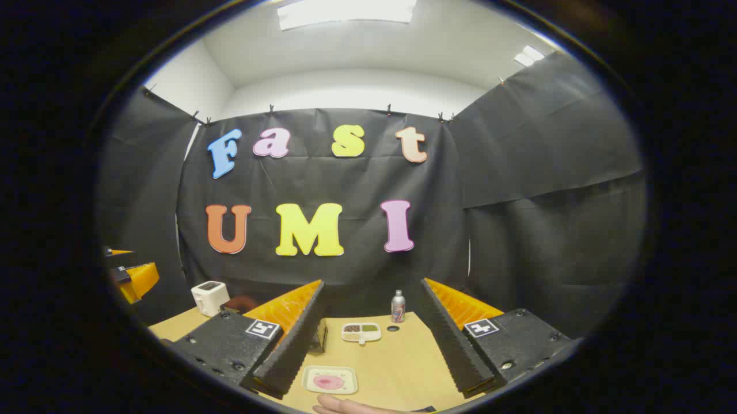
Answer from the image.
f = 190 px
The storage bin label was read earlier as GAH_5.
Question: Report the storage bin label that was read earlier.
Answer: GAH_5

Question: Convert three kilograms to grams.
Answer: Three kilograms is 3000 grams.

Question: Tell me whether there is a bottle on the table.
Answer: Yes, there is.

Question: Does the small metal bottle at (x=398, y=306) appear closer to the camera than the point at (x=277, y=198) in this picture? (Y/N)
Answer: Y

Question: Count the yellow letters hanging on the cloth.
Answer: There are two yellow letters.

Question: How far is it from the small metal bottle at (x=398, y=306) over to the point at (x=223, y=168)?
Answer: 126.4 cm

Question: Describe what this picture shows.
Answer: A fisheye view shows two black and orange gripper fingers over a light wooden table with a bottle and dishes, in front of black cloth hung with colorful letters.

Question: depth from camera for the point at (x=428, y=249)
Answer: 97.0 cm

